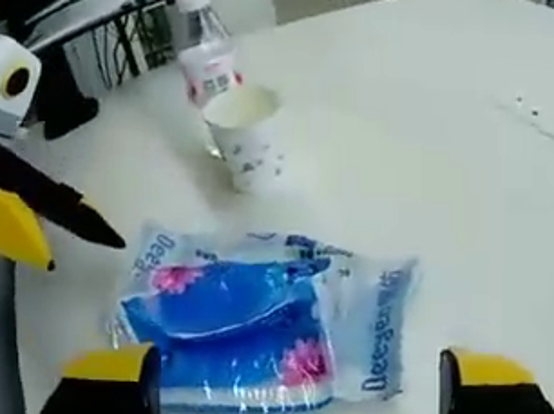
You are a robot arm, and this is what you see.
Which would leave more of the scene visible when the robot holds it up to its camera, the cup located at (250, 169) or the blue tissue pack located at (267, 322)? The cup
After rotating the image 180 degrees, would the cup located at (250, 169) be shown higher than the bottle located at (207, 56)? Yes
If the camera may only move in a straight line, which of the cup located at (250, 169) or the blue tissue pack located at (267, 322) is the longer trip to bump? The cup
